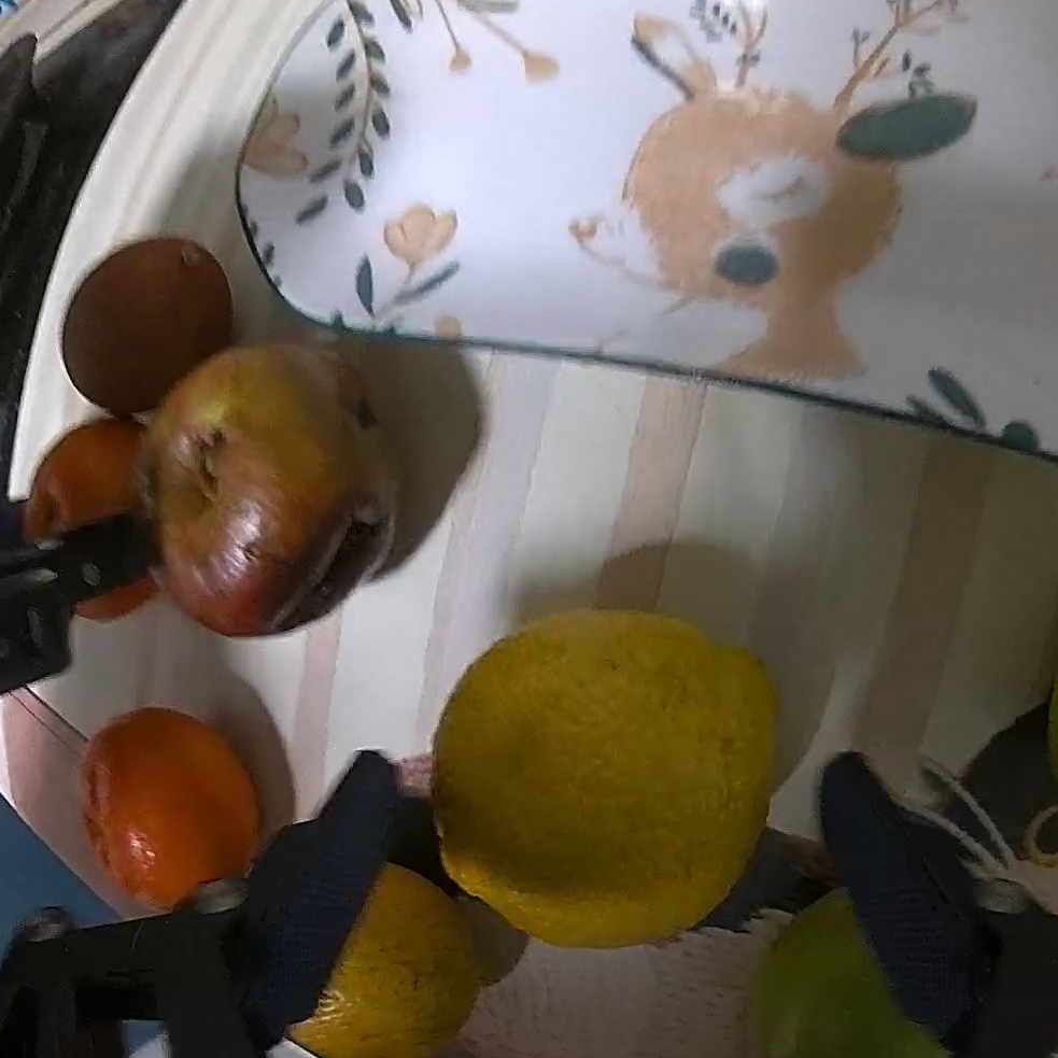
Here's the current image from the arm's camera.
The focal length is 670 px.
Which way must the orange located at 171,807 move to reach the lemon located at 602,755, left or right? Format: JSON
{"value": "right"}
Is the lemon slimmer than 10 cm? Format: JSON
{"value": true}
hey, quick one: if someone slid the lemon over to the orange located at 171,807, would it be getting closer to the camera or farther from it? Format: JSON
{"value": "farther"}
